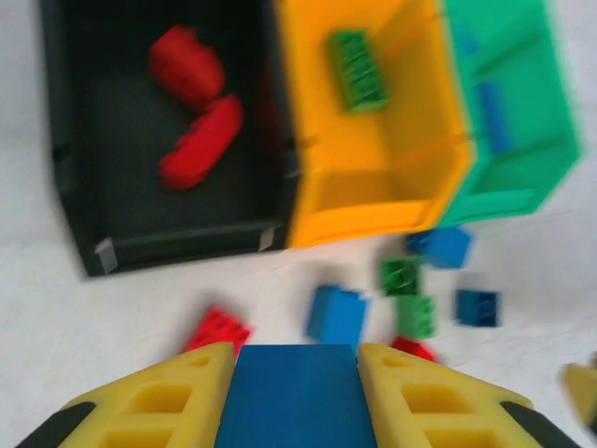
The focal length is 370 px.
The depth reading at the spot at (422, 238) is 11.7 inches.
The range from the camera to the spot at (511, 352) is 13.9 inches.
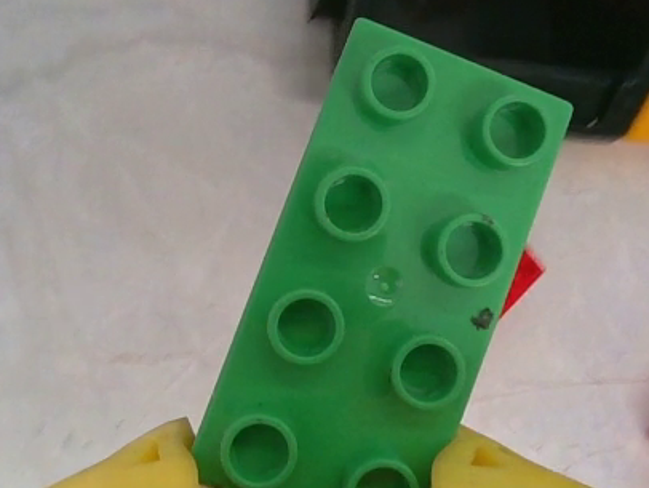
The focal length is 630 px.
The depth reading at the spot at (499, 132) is 3.4 inches.
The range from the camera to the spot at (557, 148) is 3.3 inches.
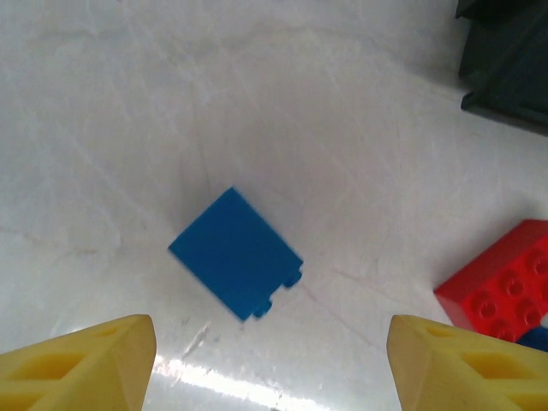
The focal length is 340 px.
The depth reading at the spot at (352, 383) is 6.3 inches.
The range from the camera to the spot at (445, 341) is 2.8 inches.
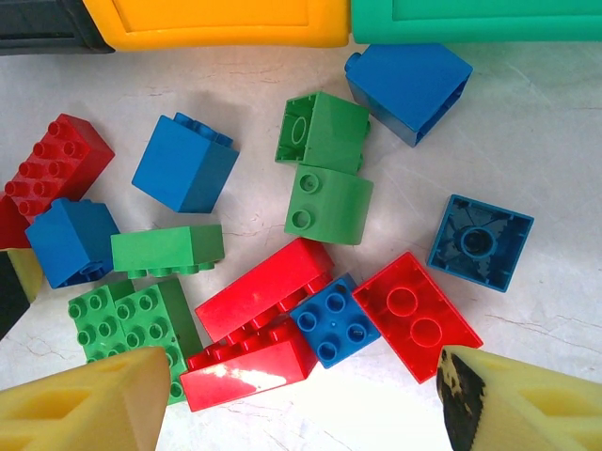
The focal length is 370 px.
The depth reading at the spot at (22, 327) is 9.9 inches.
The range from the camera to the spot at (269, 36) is 6.2 inches.
